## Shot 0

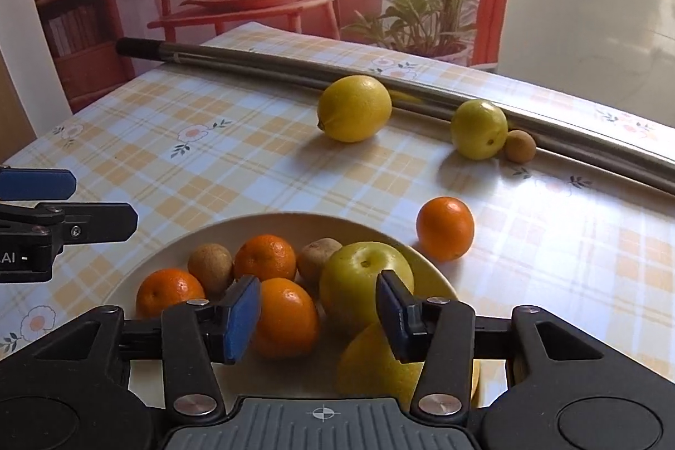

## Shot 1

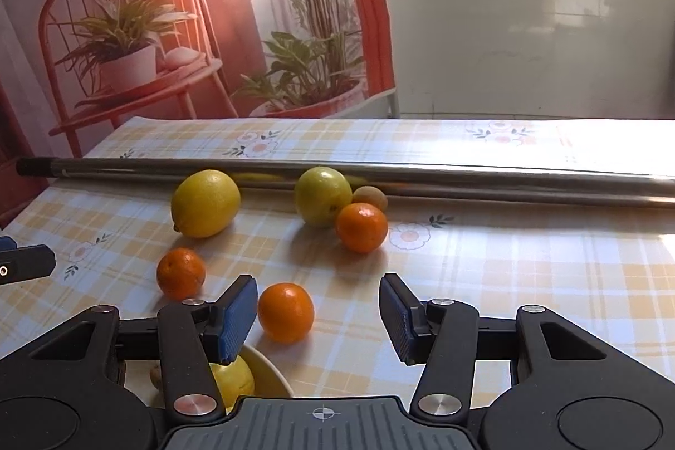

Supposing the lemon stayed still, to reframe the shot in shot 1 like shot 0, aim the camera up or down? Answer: Down
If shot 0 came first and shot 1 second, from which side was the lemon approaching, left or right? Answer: Right
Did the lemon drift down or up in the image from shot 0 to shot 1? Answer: Down
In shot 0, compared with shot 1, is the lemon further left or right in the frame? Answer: Right
